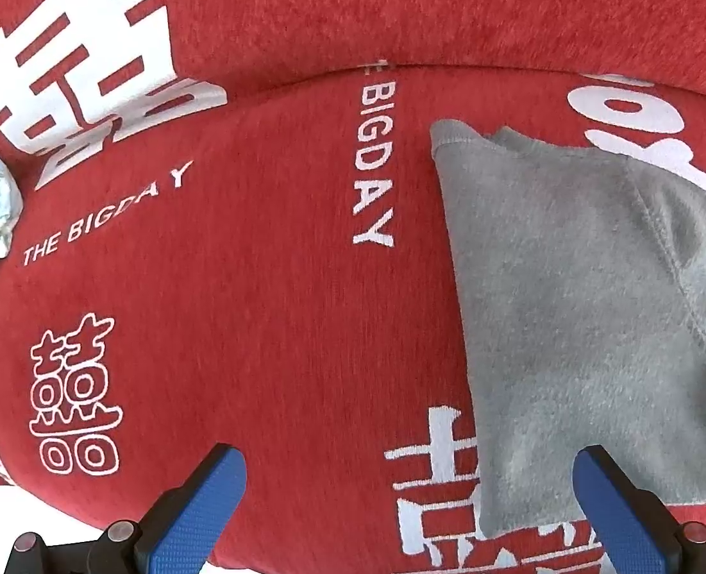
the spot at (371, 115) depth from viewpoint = 15.1 inches.
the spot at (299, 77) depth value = 16.0 inches.
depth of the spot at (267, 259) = 14.1 inches.
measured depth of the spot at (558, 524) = 9.7 inches.
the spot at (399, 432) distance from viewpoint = 11.3 inches.
